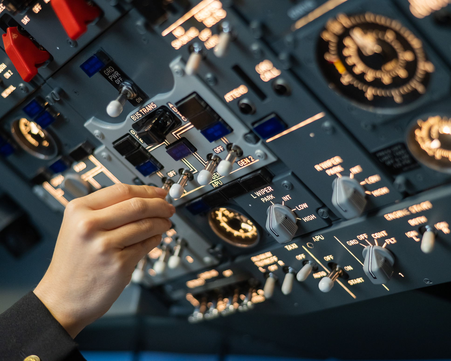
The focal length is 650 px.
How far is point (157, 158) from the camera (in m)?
0.565
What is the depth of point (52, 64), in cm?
55.7
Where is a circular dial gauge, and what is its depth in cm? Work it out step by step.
Position in the image: (373, 60)
Edge pixels: (320, 36), (426, 85)
Size in pixels = sqrt((426 - 320)^2 + (85 - 36)^2) = 117 px
True size: about 8.0 cm
Depth = focal length * true size / size in pixels = 650 * 8.0 / 117 = 44.4 cm
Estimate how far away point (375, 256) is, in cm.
52.0
